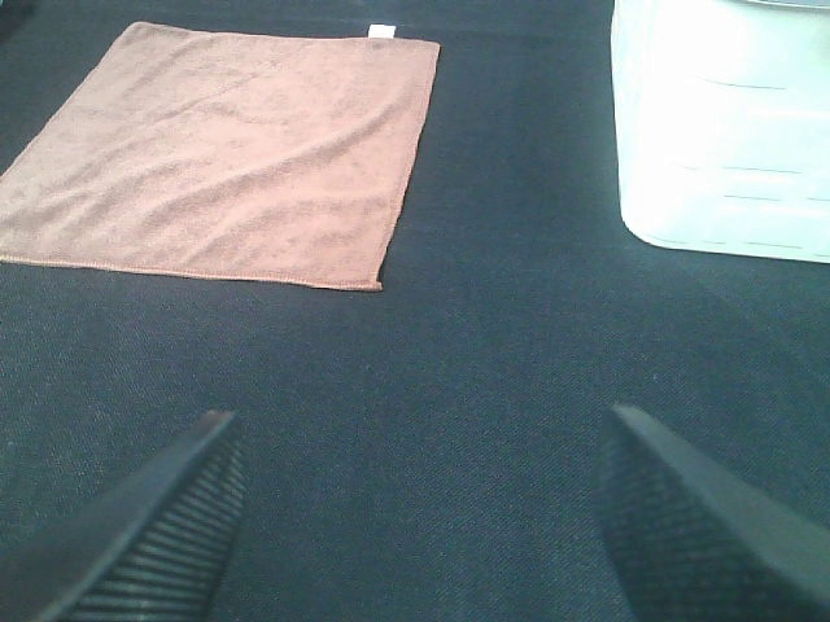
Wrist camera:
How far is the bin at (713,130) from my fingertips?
~338 millimeters
